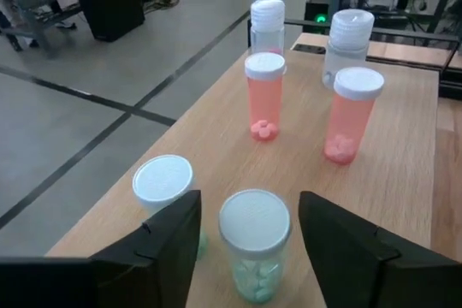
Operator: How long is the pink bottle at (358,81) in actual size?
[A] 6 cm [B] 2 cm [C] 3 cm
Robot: [A]
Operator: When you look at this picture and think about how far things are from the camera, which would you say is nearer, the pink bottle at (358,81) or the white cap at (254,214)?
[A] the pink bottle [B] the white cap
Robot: [B]
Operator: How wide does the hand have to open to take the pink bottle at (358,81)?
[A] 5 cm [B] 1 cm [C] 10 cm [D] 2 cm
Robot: [D]
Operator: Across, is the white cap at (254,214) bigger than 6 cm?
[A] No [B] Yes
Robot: [A]
